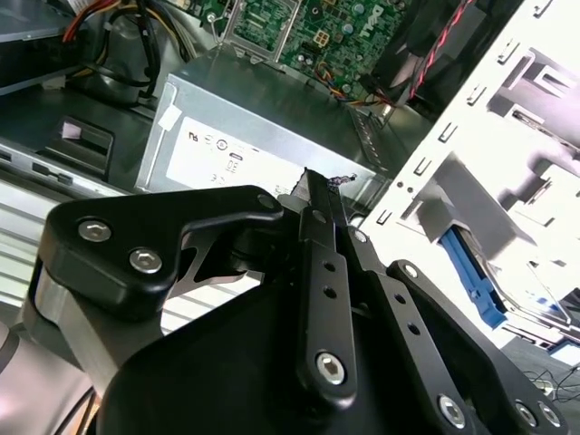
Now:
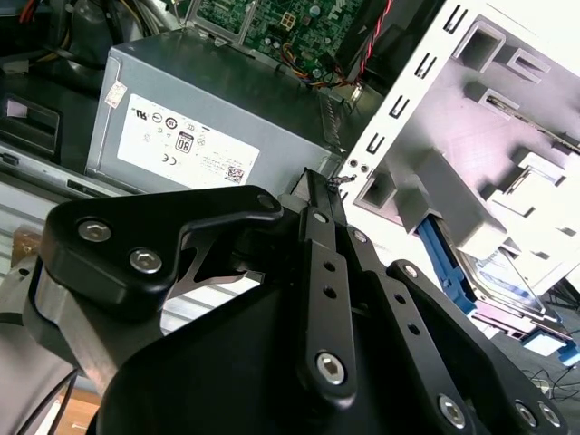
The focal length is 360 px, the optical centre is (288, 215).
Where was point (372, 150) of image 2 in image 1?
[419, 173]
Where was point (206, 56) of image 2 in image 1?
[247, 76]
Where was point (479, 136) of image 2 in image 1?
[502, 148]
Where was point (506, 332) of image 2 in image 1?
[533, 342]
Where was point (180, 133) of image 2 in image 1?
[230, 154]
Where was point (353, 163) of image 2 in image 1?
[400, 184]
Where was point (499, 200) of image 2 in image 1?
[521, 211]
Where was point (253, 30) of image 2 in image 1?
[286, 47]
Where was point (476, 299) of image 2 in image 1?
[506, 310]
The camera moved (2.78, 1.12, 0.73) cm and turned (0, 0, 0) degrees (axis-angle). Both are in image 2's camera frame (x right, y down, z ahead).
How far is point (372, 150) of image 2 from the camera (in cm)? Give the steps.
Same point in image 1: (419, 173)
Lens distortion: small
Corrected for the turn = (419, 173) rotated by (0, 0, 0) degrees = (419, 173)
Parallax in x = 419 - 372 = 47 px
Pixels from centre = 419 - 288 = 131 px
Depth = (focal length · move right - pixels from centre · move ahead) / parallax = (360 · 2.78 - 131 · 0.73) / 47 = (1000.8 - 95.63) / 47 = 905.17 / 47 = 19.3 cm
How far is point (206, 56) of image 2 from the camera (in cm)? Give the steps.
Same point in image 1: (247, 76)
Lens distortion: small
Corrected for the turn = (247, 76) rotated by (0, 0, 0) degrees = (247, 76)
Parallax in x = 247 - 206 = 41 px
Pixels from centre = 247 - 288 = -41 px
Depth = (focal length · move right - pixels from centre · move ahead) / parallax = (360 · 2.78 - (-41) · 0.73) / 41 = (1000.8 - (-29.93)) / 41 = 1030.73 / 41 = 25.1 cm
